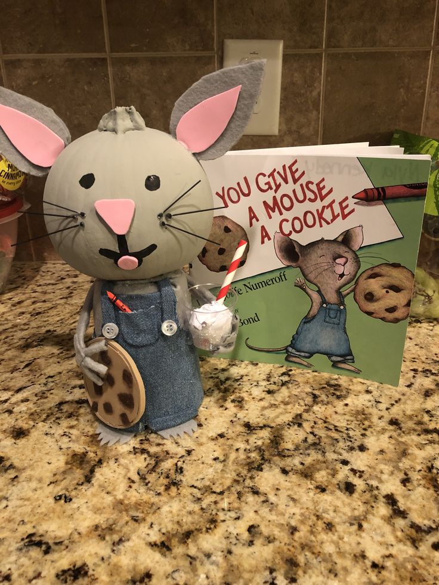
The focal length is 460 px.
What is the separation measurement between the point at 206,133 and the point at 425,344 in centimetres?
49

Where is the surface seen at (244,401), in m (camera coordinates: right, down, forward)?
(0.03, 0.15, 0.63)

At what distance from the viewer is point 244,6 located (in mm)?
805

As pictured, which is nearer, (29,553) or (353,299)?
(29,553)

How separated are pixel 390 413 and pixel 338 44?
2.07ft

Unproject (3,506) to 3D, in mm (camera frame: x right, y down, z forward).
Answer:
(-221, 219, 476)

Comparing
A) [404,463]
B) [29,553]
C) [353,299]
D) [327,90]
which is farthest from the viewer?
[327,90]

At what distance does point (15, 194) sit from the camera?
2.73 ft

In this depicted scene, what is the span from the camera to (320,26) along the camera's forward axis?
81 cm

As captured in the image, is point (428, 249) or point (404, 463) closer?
point (404, 463)

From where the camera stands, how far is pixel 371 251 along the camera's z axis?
60cm

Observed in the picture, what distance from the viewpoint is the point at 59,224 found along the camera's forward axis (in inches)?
19.1

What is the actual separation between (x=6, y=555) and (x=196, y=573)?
0.58 feet

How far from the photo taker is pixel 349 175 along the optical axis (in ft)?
1.92

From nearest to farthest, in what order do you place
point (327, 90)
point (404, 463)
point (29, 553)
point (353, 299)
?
point (29, 553) → point (404, 463) → point (353, 299) → point (327, 90)

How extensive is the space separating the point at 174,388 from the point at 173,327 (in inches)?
3.2

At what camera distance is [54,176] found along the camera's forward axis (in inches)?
19.2

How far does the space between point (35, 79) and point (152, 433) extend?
0.70 metres

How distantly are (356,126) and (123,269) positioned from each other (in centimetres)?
60

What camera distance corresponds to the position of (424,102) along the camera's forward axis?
0.86 meters

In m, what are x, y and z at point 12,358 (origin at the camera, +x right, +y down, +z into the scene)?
(-0.32, 0.10, 0.73)

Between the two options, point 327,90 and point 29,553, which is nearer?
point 29,553

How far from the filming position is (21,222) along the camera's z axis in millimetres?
988
